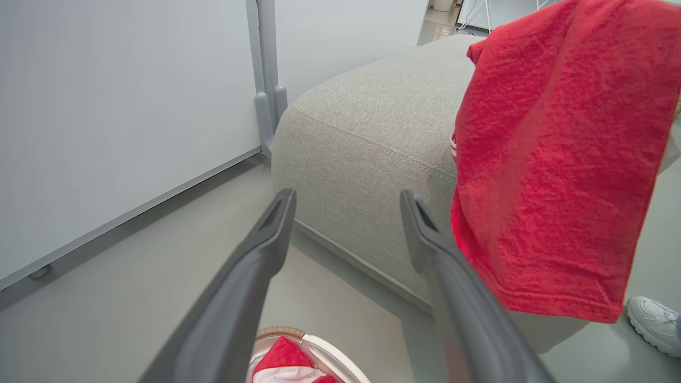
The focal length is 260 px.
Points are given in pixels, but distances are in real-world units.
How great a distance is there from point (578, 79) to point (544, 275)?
151 mm

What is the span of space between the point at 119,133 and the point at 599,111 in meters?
0.658

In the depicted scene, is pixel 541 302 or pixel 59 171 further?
pixel 59 171

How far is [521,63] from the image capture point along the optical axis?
0.202 m

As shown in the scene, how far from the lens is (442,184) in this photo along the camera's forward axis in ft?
1.079

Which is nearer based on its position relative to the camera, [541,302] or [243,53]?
[541,302]

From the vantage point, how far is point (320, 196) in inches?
17.10

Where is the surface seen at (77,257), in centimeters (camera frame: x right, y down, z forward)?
(-56.7, 16.2, 52.4)

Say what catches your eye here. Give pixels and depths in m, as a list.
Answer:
- basket (279, 332): 0.328 m

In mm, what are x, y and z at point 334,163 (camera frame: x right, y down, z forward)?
(-10, -30, 393)

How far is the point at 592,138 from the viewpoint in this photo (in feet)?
0.569

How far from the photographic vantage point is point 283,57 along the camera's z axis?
0.701 meters

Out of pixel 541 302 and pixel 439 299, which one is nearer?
pixel 439 299

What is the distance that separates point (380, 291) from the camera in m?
0.540

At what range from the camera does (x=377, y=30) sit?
993mm

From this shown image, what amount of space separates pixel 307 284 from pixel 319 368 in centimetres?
21.5

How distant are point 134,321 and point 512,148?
63.2 cm

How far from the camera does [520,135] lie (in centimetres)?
20.7
